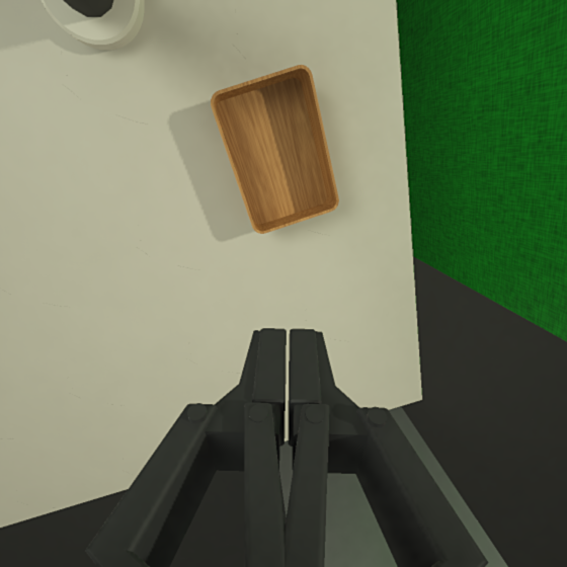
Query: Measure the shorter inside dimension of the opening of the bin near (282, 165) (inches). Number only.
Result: 4.0
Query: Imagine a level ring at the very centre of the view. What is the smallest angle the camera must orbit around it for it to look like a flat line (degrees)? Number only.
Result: 66
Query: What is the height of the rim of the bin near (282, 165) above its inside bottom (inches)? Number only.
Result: 1.6
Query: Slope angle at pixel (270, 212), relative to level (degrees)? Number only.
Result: 0
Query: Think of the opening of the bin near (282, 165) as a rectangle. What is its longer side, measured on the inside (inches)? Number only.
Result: 5.7
